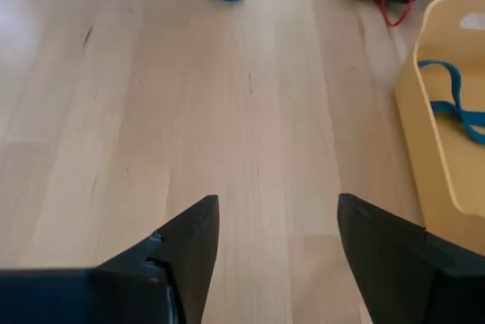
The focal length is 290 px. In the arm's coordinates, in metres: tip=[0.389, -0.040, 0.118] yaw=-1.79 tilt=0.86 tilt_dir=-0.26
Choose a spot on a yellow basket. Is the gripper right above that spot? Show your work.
Yellow basket: at (474, 178)
Spot straight below the gripper: (252, 263)
Gap right in the image ≈ 0.189 m
Gap up in the image ≈ 0.070 m
Image right, in the arm's axes = (cos(yaw), sin(yaw)) = (cos(-1.79), sin(-1.79)) = (-0.217, -0.976)
Image up, in the arm's axes = (-sin(yaw), cos(yaw)) = (0.976, -0.217)
Move = gap right × image right + gap up × image up = 0.189 × (-0.217, -0.976) + 0.070 × (0.976, -0.217) = (0.027, -0.200) m
Goal = tip + move = (0.389, -0.040) + (0.027, -0.200) = (0.416, -0.240) m
Distance to move = √(0.027² + (-0.200)²) = 0.202 m
Lined up (within 0.02 m)? 0.202 ≥ 0.02, so no
